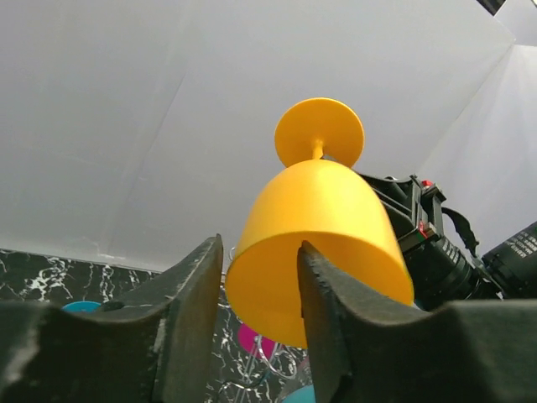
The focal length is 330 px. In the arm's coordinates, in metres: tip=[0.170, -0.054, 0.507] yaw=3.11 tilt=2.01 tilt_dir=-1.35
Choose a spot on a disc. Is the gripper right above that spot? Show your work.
Disc: pixel (325, 122)
Going straight down, the gripper lands at: (258, 245)
Error right in the image ≈ 0.027 m
Error up in the image ≈ 0.135 m
Image right, in the arm's axes = (cos(yaw), sin(yaw)) = (cos(3.11), sin(3.11)) = (-1.000, 0.032)
Image up, in the arm's axes = (-sin(yaw), cos(yaw)) = (-0.032, -1.000)
Move = error right · image right + error up · image up = 0.027 · (-1.000, 0.032) + 0.135 · (-0.032, -1.000) = (-0.031, -0.134) m
New position = tip + move = (0.170, -0.054) + (-0.031, -0.134) = (0.139, -0.188) m
Distance to move = √((-0.031)² + (-0.134)²) = 0.138 m
Lined up (within 0.02 m)? 0.138 ≥ 0.02, so no
